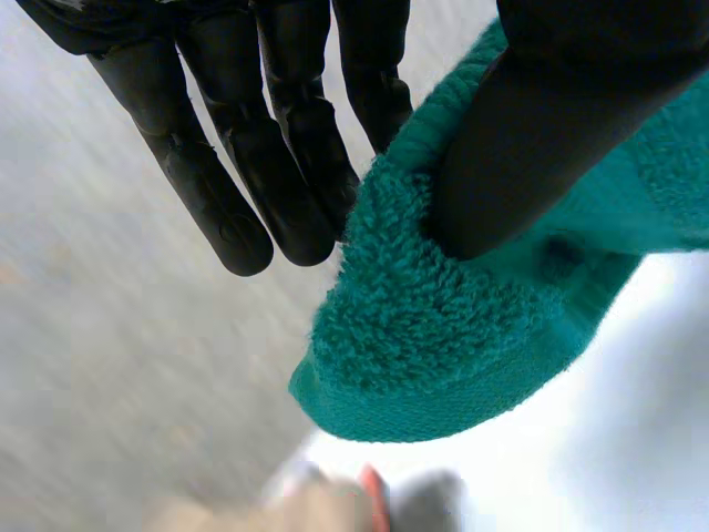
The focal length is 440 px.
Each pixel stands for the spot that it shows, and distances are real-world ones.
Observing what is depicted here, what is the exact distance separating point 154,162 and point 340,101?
296 millimetres

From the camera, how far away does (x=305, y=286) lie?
0.656 m

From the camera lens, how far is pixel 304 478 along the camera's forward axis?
34.6 cm

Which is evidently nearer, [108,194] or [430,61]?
[108,194]

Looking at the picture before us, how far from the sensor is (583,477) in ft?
1.044

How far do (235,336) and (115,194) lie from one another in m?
0.244

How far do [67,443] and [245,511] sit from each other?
0.297 metres

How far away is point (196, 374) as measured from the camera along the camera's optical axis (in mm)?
591

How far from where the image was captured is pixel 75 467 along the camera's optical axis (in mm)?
532

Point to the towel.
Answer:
(444, 343)

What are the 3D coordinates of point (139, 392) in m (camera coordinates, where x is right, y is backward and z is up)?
(-0.281, -0.562, -0.160)

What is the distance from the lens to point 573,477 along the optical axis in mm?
324

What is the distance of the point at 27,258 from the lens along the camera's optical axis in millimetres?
518

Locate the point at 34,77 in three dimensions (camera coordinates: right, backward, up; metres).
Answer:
(-0.393, -0.528, 0.236)

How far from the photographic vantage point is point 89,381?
54.0 centimetres

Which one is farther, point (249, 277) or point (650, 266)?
point (249, 277)

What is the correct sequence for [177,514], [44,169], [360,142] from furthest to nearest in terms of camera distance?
[360,142] → [44,169] → [177,514]

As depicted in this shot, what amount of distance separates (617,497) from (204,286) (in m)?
0.510
